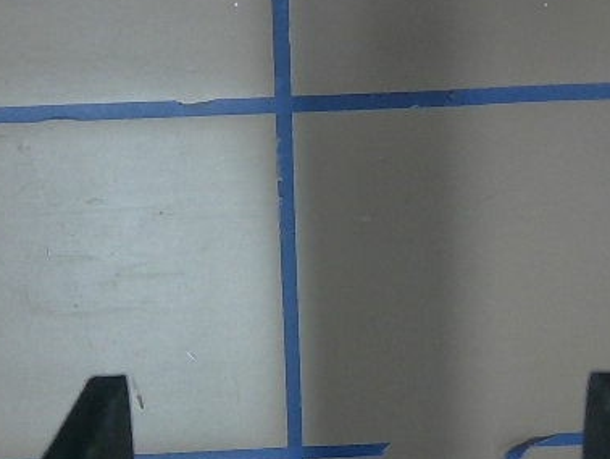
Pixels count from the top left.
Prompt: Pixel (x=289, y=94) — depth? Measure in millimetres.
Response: 447

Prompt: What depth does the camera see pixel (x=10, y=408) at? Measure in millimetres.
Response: 502

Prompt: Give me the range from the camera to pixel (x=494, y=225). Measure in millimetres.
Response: 476

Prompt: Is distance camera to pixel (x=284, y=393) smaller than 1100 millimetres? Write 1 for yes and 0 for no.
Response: 1

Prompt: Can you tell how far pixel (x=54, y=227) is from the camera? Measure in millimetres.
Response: 466

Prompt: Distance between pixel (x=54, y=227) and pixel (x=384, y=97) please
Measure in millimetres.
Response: 218

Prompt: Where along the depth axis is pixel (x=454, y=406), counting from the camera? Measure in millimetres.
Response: 513

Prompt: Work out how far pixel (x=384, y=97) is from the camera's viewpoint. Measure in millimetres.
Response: 450

